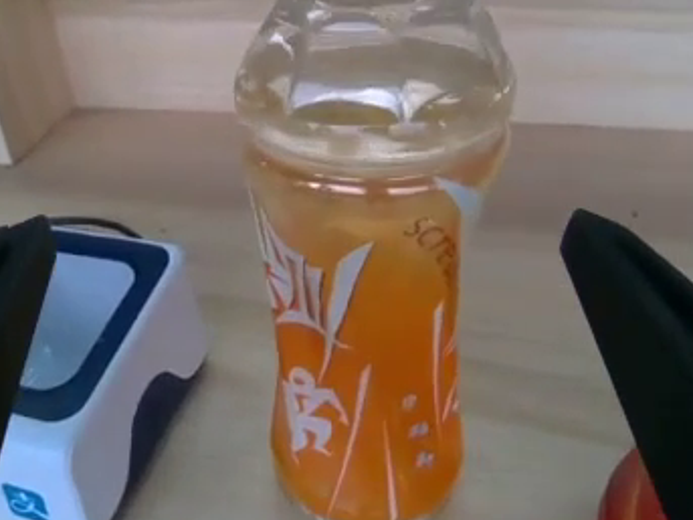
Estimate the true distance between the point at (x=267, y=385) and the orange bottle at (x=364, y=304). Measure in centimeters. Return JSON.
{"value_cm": 12.0}
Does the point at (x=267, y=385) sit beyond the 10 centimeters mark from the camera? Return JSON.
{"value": true}
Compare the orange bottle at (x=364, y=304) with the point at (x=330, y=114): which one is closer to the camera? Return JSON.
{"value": "point at (x=330, y=114)"}
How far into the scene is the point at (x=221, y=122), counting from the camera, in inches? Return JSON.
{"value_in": 17.9}
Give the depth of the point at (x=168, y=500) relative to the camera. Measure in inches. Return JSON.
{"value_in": 9.0}
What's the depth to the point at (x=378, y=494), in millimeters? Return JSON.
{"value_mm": 207}
